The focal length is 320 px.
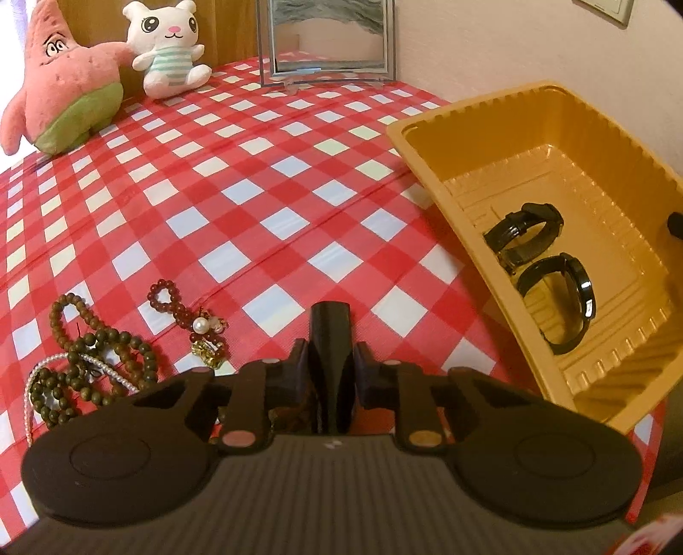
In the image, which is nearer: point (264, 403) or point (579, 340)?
point (264, 403)

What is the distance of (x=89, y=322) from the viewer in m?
0.161

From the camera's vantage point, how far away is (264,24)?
32.7cm

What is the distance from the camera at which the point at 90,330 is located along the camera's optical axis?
0.161m

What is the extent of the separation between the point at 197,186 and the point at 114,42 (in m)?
0.358

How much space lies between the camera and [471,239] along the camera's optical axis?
0.163m

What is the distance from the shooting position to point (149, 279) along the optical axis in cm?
19.1

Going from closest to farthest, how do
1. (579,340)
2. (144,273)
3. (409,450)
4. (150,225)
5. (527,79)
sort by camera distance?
(409,450), (579,340), (144,273), (150,225), (527,79)

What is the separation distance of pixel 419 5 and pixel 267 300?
1.650ft

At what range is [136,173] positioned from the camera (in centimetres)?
26.5

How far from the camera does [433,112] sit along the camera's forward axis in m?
0.233

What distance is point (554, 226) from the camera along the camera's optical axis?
18.4cm

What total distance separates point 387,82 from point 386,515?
53.5cm

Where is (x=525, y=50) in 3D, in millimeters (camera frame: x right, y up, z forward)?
(265, 300, 295)

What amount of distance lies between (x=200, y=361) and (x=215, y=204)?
0.433ft

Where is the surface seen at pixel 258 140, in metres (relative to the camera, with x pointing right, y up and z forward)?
(-0.077, 0.134, 0.306)

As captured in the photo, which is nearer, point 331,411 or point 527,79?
point 331,411

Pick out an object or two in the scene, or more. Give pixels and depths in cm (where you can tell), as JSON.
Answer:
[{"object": "red-and-white checked cloth", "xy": [255, 192], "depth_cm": 25.2}, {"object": "yellow plastic tray", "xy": [431, 141], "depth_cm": 24.3}, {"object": "pink starfish plush", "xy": [64, 89]}, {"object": "dark bead necklace", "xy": [91, 339]}, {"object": "pearl strand", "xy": [109, 371]}, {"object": "white bunny plush", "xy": [167, 46], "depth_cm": 32.5}]
